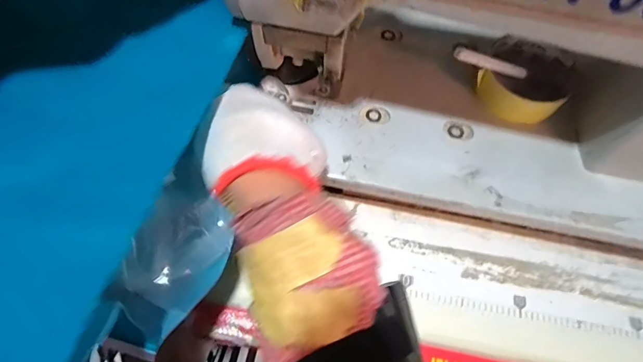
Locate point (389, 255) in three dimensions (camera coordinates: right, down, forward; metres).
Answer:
(0.062, 0.068, 0.345)

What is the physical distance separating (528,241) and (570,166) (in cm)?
7.8

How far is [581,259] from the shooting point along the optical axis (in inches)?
13.76

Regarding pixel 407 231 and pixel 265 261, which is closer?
pixel 265 261

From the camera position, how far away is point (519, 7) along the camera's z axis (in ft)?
0.695

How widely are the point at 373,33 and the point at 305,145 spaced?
190 millimetres

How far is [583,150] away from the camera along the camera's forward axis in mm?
331

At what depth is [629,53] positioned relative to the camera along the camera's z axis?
0.743 ft

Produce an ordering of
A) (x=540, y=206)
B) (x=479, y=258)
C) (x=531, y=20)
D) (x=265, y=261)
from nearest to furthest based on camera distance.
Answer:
(x=265, y=261), (x=531, y=20), (x=540, y=206), (x=479, y=258)

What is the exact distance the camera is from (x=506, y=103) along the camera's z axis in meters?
0.338

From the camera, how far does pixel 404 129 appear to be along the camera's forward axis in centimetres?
33.9

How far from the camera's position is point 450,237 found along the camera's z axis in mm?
352

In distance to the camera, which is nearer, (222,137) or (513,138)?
(222,137)

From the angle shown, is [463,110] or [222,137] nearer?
[222,137]

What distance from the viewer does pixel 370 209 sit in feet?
1.186

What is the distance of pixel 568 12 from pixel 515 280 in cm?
22.8

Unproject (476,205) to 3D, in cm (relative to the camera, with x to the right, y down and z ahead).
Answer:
(12.8, 2.0, 31.3)

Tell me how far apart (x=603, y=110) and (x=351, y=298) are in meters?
0.299

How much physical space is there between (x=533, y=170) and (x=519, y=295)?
0.111 meters

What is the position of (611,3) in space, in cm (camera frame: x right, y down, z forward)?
(15.3, -9.3, 20.0)

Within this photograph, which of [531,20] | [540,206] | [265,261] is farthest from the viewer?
[540,206]

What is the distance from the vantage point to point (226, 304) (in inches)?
12.44

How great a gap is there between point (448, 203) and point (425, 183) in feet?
0.083
